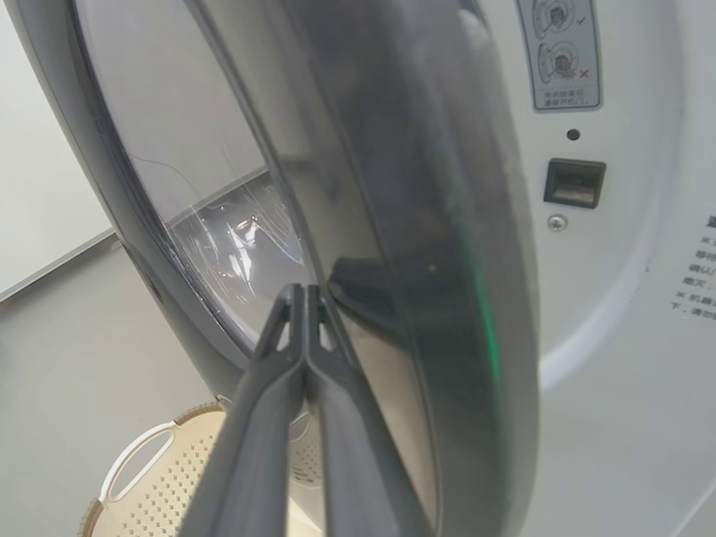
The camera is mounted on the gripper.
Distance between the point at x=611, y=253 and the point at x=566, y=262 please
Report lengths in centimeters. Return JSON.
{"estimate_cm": 1.8}
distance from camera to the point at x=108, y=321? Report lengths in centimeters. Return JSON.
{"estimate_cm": 78.5}
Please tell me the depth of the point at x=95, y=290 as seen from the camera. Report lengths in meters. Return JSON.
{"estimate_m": 0.883}
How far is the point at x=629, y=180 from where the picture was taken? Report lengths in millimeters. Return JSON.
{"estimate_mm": 158}
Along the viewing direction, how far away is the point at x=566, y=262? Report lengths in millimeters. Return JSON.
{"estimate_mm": 191}
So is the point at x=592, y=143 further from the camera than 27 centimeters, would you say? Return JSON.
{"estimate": false}
